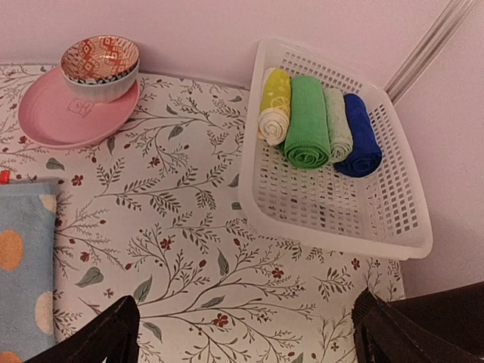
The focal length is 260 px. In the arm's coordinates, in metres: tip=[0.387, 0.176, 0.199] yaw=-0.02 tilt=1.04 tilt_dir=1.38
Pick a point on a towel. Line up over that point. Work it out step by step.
Towel: pixel (364, 160)
Where the gripper would land: (197, 321)
Gap right in the image ≈ 0.241 m
Gap up in the image ≈ 0.225 m
Image right, in the arm's axes = (cos(yaw), sin(yaw)) = (cos(-0.02), sin(-0.02)) = (1.000, -0.020)
Image up, in the arm's axes = (-sin(yaw), cos(yaw)) = (0.020, 1.000)
Move = gap right × image right + gap up × image up = 0.241 × (1.000, -0.020) + 0.225 × (0.020, 1.000) = (0.245, 0.220) m
Goal = tip + move = (0.387, 0.176) + (0.245, 0.220) = (0.632, 0.396) m
Distance to move = √(0.245² + 0.220²) = 0.329 m
Lined up before the move (within 0.02 m)? 0.329 ≥ 0.02, so no
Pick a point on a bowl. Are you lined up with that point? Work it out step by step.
Bowl: pixel (107, 92)
Where the gripper would land: (197, 321)
Gap right in the image ≈ -0.152 m
Gap up in the image ≈ 0.257 m
Image right, in the arm's axes = (cos(yaw), sin(yaw)) = (cos(-0.02), sin(-0.02)) = (1.000, -0.020)
Image up, in the arm's axes = (-sin(yaw), cos(yaw)) = (0.020, 1.000)
Move = gap right × image right + gap up × image up = -0.152 × (1.000, -0.020) + 0.257 × (0.020, 1.000) = (-0.147, 0.260) m
Goal = tip + move = (0.387, 0.176) + (-0.147, 0.260) = (0.240, 0.436) m
Distance to move = √((-0.147)² + 0.260²) = 0.299 m
Lined up (within 0.02 m)? 0.299 ≥ 0.02, so no
